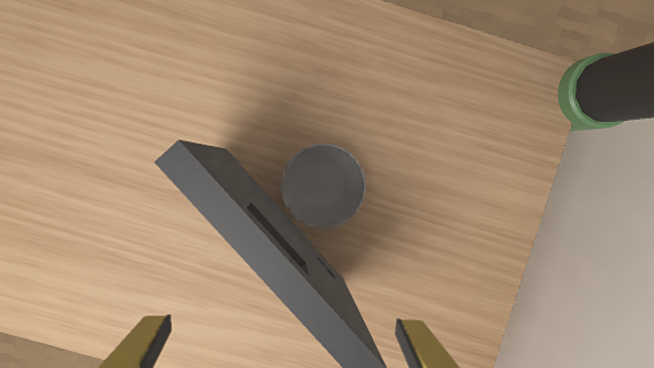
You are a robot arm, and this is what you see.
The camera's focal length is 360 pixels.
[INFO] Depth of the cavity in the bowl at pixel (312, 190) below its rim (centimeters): 2.3
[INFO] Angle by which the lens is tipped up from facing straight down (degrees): 8
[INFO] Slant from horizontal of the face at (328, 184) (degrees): 0
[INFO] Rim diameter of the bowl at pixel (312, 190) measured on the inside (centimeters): 9.6
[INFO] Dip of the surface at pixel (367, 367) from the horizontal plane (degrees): 0
